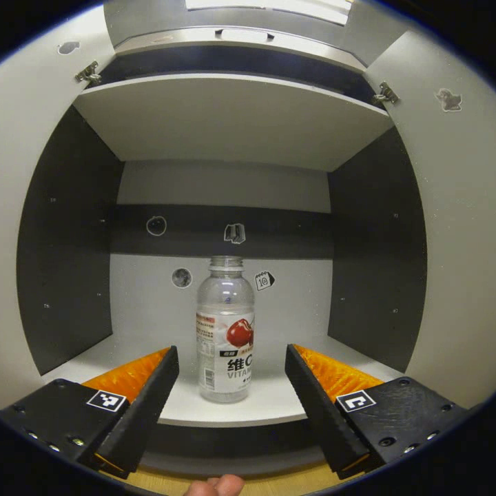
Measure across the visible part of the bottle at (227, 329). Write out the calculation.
True size ≈ 5.5 cm
Edge pixels: (195, 329), (254, 329)
Apparent size = 254 − 195 = 59 px
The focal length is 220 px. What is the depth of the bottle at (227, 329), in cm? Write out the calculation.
Depth = focal length × true size ÷ apparent size = 220 × 5.5 ÷ 59 = 20.5 cm
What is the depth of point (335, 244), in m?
0.433
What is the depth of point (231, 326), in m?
0.189
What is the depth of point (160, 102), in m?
0.220
